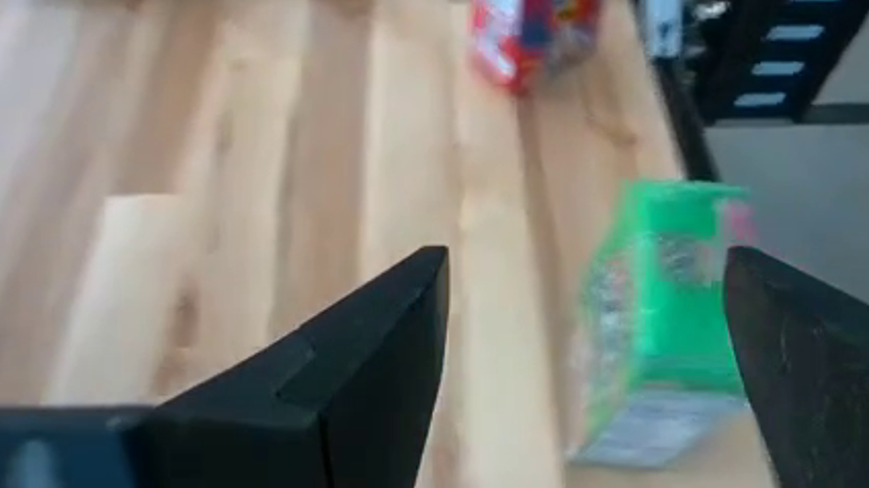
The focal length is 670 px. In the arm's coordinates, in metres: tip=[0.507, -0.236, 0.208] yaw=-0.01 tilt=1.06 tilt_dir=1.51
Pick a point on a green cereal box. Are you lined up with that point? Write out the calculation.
Green cereal box: pixel (660, 390)
Where the gripper would land, going straight down: below the picture
Offset right in the picture ≈ 0.040 m
Offset up in the picture ≈ 0.025 m
Picture right, in the arm's axes = (cos(yaw), sin(yaw)) = (cos(-0.01), sin(-0.01)) = (1.000, -0.010)
Picture up, in the arm's axes = (-sin(yaw), cos(yaw)) = (0.010, 1.000)
Move = offset right · picture right + offset up · picture up = 0.040 · (1.000, -0.010) + 0.025 · (0.010, 1.000) = (0.040, 0.025) m
New position = tip + move = (0.507, -0.236) + (0.040, 0.025) = (0.547, -0.211) m
Distance to move = √(0.040² + 0.025²) = 0.047 m
Lined up (within 0.02 m)? 0.047 ≥ 0.02, so no
